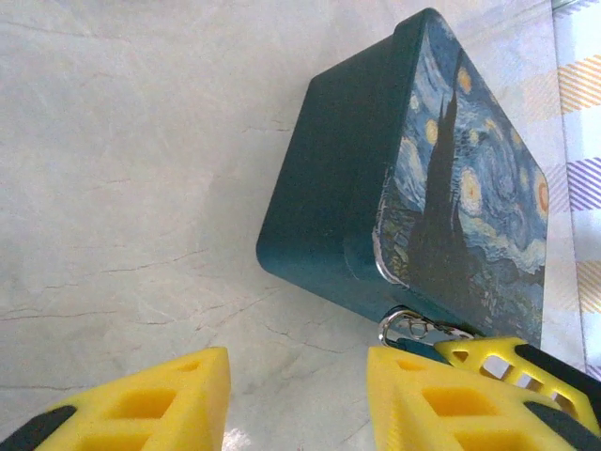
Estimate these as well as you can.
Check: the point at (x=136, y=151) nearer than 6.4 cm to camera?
No.
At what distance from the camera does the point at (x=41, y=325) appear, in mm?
Approx. 122 mm.
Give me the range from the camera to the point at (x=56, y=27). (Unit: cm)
Approx. 13.3 cm.
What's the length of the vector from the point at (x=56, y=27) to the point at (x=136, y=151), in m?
Approx. 0.050 m.
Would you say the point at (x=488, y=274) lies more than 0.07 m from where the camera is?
Yes.
